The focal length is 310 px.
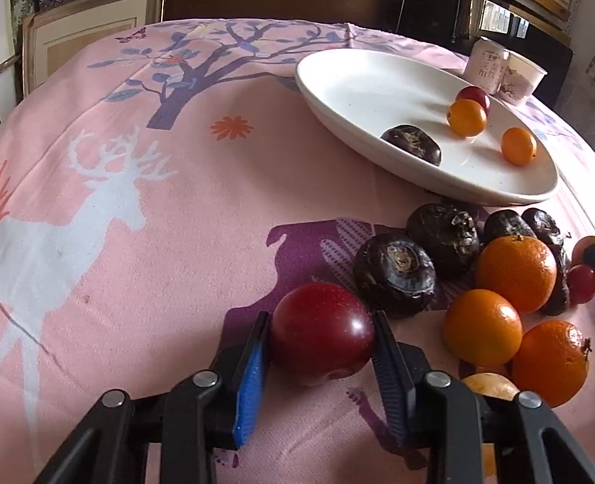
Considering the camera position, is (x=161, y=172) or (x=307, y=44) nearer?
(x=161, y=172)

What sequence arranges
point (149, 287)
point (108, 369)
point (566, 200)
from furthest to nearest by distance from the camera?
point (566, 200), point (149, 287), point (108, 369)

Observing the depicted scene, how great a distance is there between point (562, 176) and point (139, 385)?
1.423 feet

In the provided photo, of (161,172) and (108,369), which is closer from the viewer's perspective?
(108,369)

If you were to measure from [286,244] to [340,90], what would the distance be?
0.608ft

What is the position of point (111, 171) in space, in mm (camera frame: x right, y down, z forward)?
(-127, -48, 181)

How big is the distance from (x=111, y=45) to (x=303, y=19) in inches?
32.48

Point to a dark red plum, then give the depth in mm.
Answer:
(322, 333), 98 mm

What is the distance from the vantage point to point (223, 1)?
0.859 metres

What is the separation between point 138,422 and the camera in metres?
0.066

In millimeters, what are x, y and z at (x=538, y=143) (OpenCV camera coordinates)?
(248, -104, 239)

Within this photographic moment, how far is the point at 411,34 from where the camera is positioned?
92.6 centimetres

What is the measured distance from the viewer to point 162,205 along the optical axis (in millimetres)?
169

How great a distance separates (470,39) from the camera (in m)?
1.889

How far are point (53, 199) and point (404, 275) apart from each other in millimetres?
213

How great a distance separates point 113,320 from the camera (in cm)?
12.2

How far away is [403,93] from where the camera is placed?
0.300 m

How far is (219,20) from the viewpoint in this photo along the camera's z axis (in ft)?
1.512
